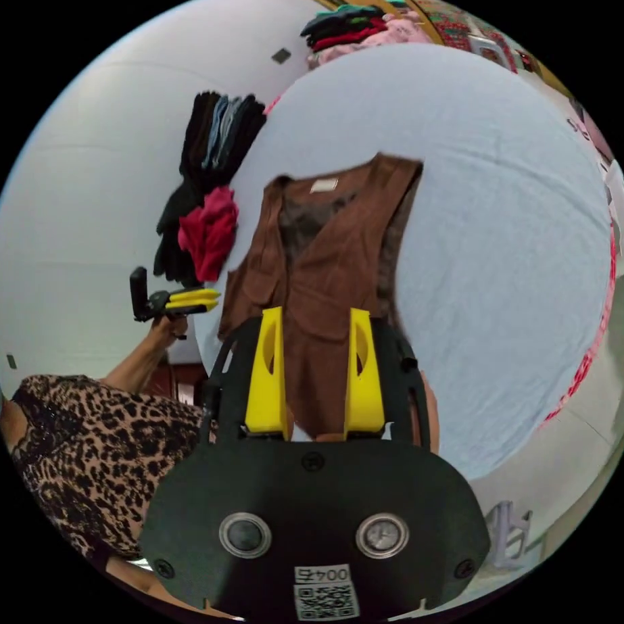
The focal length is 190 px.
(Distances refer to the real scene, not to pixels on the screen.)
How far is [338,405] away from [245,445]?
261 millimetres

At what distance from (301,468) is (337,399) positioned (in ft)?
0.844

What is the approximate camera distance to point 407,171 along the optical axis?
20.3 cm

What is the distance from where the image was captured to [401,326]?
0.725 ft

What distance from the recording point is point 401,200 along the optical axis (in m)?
0.215

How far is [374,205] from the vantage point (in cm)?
24.0

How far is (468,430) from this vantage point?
0.149 meters

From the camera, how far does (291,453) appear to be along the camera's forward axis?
4.5cm

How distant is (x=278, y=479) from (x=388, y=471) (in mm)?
31

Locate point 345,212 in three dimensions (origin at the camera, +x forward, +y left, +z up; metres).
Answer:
(0.269, -0.052, 0.155)

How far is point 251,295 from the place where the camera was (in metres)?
0.437

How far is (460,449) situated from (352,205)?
372mm

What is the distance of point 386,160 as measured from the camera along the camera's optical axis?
0.718ft

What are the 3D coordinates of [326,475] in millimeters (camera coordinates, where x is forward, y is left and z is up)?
(40, -4, -44)

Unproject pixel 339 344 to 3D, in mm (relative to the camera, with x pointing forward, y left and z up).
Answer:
(261, -39, -45)

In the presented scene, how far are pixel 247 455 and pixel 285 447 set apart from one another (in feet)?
0.039

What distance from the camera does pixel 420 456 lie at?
4.1 cm
